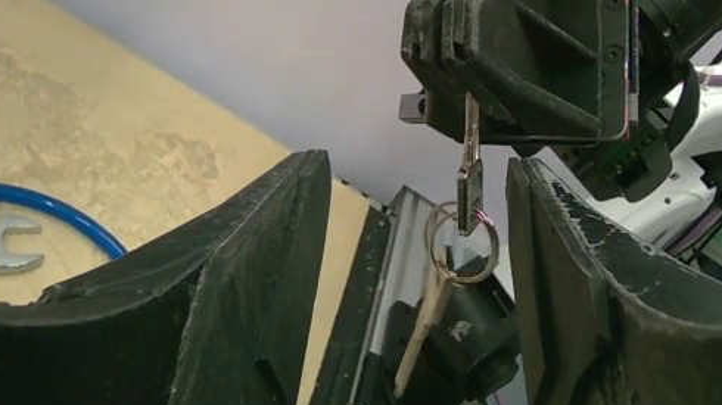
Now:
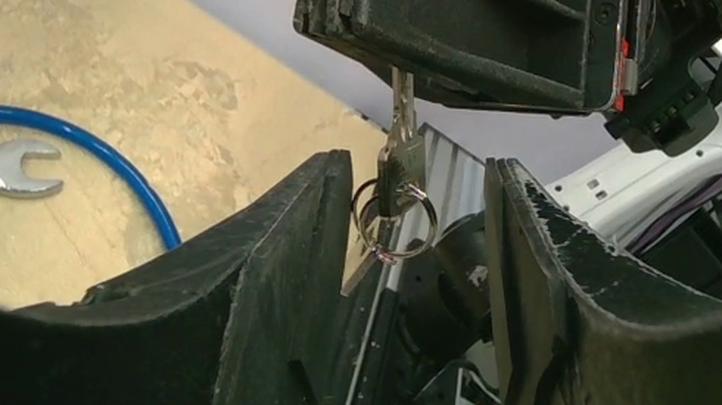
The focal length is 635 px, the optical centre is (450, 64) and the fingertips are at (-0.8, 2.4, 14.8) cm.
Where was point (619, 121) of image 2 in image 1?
[584, 164]
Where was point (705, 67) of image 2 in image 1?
[656, 116]
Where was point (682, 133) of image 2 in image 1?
[642, 175]
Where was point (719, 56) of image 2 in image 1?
[671, 106]
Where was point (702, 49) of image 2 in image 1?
[654, 99]
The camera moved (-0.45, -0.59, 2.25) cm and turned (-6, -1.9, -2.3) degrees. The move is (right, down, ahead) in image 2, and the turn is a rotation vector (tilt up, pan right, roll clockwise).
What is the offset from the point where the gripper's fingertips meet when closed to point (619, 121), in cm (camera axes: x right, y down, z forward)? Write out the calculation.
Match in image 1: (584, 164)
Lens distortion: small, but the shift is too small to rely on once the turn is undone
Depth ≈ 30.3 cm
Right of the camera = (x - centre x) · depth / focal length = (619 - 450) · 30.3 / 635 = 8.1 cm
Down from the camera = (y - centre y) · depth / focal length = (121 - 64) · 30.3 / 635 = 2.7 cm
Offset = (right, down, depth) - fingertips = (8.1, 2.7, 30.3) - (-0.8, 2.4, 14.8) = (8.9, 0.3, 15.5) cm
Is that point where the fingertips would close? no
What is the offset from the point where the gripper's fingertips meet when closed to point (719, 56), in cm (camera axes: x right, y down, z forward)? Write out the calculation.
Match in image 1: (671, 106)
Lens distortion: small
With the camera's turn undone = (671, 106) rotated by (6, 1.9, 2.3) degrees = (694, 49)
Parallax in x = 694 - 719 = -25 px
Pixels from centre = 694 - 450 = 244 px
Depth = (focal length · move right - pixels from centre · move ahead) / parallax = (635 · (-0.45) - 244 · 2.25) / (-25) = (-285.75 - 549) / (-25) = -834.75 / (-25) = 33.4 cm
Right of the camera = (x - centre x) · depth / focal length = (719 - 450) · 33.4 / 635 = 14.1 cm
Down from the camera = (y - centre y) · depth / focal length = (56 - 64) · 33.4 / 635 = -0.4 cm
Offset = (right, down, depth) - fingertips = (14.1, -0.4, 33.4) - (-0.8, 2.4, 14.8) = (14.9, -2.8, 18.6) cm
Is that point where the fingertips would close? no
